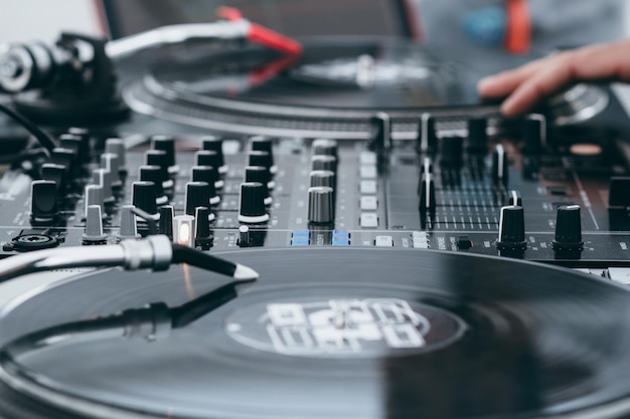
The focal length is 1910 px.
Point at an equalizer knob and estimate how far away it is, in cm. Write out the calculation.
Location: (568, 228)
Endpoints: (567, 249), (569, 205)
Span in pixels = sqrt((569 - 567)^2 + (249 - 205)^2) = 44 px
Physical span ≈ 2.1 cm
Distance from the camera = focal length * physical span / span in pixels = 1910 * 2.1 / 44 = 91.2 cm
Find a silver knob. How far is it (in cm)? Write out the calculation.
Location: (320, 205)
Endpoints: (320, 186), (321, 223)
Span in pixels = sqrt((321 - 320)^2 + (223 - 186)^2) = 37 px
Physical span ≈ 1.8 cm
Distance from the camera = focal length * physical span / span in pixels = 1910 * 1.8 / 37 = 92.9 cm
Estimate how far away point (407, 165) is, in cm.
106.8
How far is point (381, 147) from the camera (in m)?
1.106
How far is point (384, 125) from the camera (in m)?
1.105
